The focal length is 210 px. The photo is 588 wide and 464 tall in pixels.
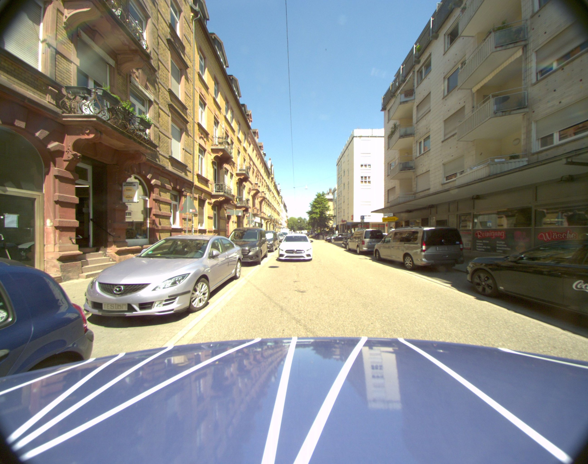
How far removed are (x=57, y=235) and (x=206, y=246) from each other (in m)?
4.41

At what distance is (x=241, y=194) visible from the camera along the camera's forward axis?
24319mm

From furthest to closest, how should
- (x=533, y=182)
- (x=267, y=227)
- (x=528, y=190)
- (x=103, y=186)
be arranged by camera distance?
(x=267, y=227) → (x=528, y=190) → (x=533, y=182) → (x=103, y=186)

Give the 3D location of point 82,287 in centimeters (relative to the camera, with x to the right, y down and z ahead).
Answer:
(-326, 82, 316)

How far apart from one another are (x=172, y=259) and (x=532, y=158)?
13470mm

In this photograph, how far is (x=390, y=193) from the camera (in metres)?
20.9

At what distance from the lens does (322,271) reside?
8.64 meters

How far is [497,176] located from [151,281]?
1236 centimetres

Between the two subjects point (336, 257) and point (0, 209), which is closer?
point (0, 209)

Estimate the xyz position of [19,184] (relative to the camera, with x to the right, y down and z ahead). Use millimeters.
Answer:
(-7309, -1323, 5470)

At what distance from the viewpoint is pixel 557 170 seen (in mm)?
6512

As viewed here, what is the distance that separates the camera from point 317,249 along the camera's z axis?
19.3 m

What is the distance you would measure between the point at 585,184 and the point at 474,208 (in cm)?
439

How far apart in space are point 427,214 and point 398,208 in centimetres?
215

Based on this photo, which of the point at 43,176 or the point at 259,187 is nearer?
the point at 43,176

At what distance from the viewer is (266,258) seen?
12085 millimetres

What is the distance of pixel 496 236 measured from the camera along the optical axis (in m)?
10.1

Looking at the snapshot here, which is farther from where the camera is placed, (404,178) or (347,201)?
(347,201)

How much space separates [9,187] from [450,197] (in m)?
17.4

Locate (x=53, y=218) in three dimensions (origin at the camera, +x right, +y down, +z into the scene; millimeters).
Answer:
(-6466, -408, 5520)

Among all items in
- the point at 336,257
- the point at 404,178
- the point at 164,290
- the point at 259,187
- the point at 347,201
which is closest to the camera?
the point at 164,290

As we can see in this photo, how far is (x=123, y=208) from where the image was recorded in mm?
8747

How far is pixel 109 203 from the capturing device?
23.6 ft
